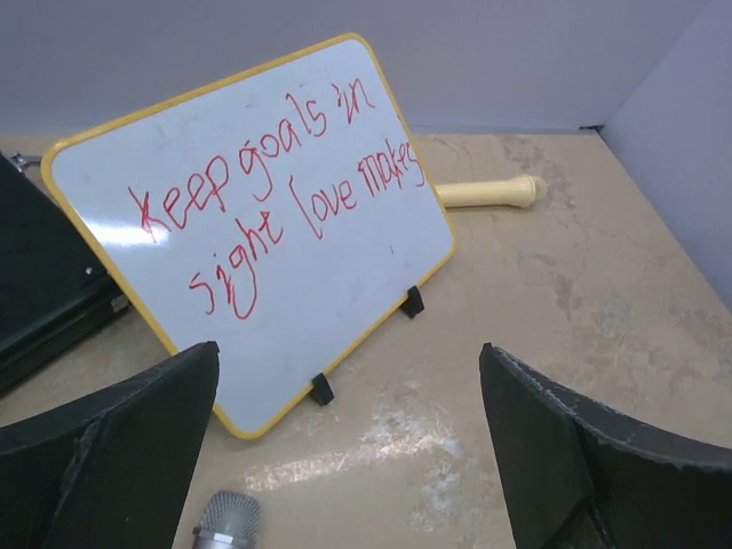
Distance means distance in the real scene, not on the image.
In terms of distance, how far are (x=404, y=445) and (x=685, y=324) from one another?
1.569ft

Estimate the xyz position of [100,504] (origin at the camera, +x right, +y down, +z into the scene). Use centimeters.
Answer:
(-5.1, 4.2, 8.3)

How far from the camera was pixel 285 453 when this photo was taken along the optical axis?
0.413 metres

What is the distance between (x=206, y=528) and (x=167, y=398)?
28.5cm

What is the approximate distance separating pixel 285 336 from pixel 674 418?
49.1cm

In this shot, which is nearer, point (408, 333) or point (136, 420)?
point (136, 420)

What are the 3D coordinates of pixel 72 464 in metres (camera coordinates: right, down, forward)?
(-0.051, 0.032, 0.074)

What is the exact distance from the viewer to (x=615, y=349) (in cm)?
58.2

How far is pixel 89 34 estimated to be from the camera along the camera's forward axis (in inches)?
18.97

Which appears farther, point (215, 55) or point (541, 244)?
point (541, 244)

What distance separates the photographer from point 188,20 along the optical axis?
49.8 centimetres

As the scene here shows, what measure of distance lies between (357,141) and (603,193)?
0.504 m

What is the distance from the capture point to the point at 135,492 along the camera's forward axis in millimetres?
95

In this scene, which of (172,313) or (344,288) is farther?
(344,288)

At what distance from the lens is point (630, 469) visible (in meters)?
0.063

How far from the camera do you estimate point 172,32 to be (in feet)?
1.654

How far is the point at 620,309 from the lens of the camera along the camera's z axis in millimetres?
623
